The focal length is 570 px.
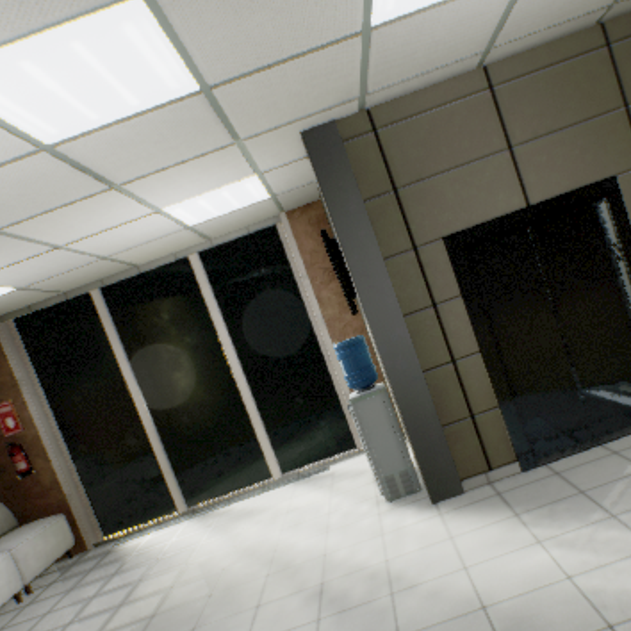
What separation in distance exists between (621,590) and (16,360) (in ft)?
24.6

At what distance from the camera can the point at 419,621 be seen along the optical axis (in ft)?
10.0

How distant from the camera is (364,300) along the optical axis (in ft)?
15.6

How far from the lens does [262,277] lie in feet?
25.4

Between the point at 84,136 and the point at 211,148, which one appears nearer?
the point at 84,136

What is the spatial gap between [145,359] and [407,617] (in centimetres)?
558

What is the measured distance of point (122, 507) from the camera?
7844 mm

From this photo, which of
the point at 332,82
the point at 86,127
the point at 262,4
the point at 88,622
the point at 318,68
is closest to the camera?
the point at 262,4

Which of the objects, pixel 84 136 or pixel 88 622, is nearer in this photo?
pixel 84 136

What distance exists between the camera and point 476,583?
3.21 meters

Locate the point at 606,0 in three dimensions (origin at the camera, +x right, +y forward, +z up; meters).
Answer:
(2.15, 4.27, 2.28)

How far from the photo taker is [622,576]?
275cm

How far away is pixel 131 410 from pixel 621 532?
20.8 ft

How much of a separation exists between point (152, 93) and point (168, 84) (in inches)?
4.4

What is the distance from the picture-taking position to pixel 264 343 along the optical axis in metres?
7.74

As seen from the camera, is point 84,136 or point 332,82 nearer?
point 84,136

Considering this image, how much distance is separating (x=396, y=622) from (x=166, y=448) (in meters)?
5.30

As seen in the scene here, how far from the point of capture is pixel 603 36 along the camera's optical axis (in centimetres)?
469

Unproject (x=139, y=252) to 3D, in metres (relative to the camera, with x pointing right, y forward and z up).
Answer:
(-2.02, 6.96, 0.69)

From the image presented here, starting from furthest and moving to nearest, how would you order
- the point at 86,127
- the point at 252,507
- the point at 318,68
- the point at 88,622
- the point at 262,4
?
the point at 252,507 > the point at 88,622 > the point at 318,68 > the point at 86,127 > the point at 262,4

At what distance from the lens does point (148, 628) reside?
4.37 m

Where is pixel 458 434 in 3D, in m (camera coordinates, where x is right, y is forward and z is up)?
(1.24, 4.73, -1.03)

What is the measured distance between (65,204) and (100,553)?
4751 millimetres
